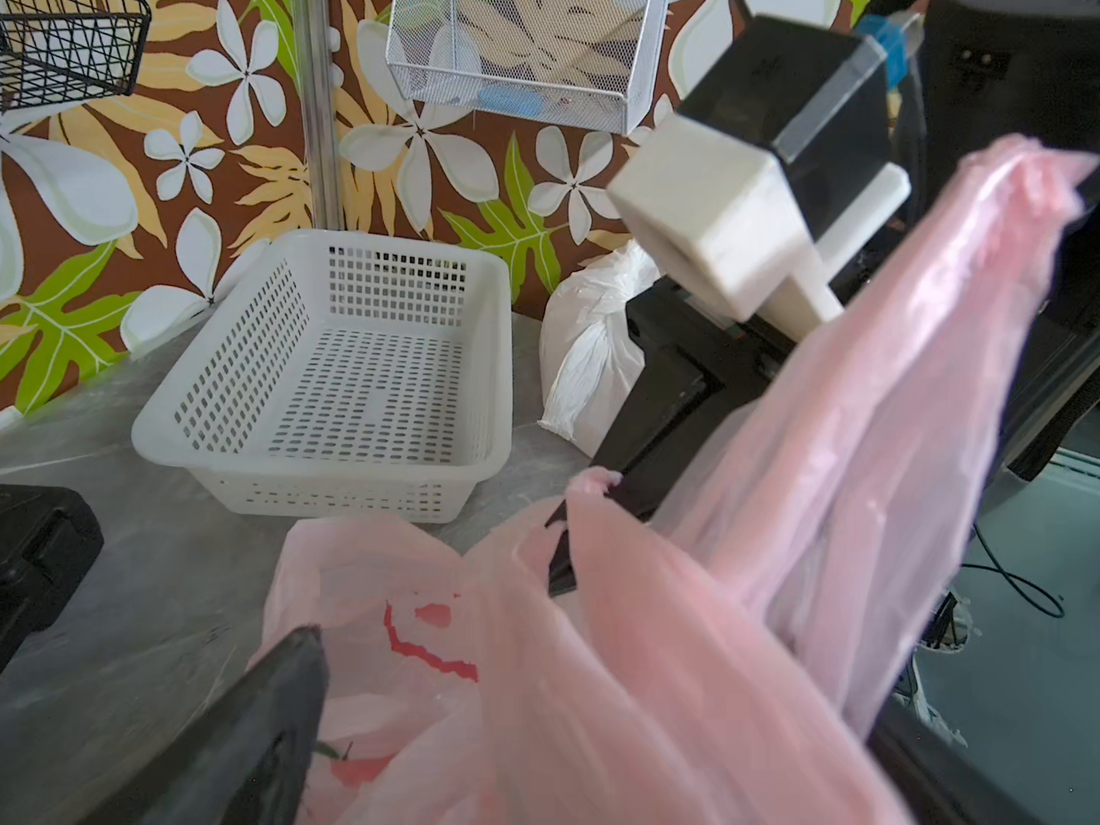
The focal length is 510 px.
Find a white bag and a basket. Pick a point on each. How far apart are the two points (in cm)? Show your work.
White bag: at (592, 362), depth ≈ 47.4 cm
Basket: at (333, 401), depth ≈ 54.4 cm
Difference in the image plane ≈ 27.1 cm
Depth difference = 54.4 - 47.4 = 7.0 cm
Total distance = √(difference in the image plane² + depth difference²) = √(27.1² + 7.0²) = 28.0 cm
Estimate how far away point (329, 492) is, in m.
0.395
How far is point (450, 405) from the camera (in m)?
0.569
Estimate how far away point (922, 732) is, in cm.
6.9
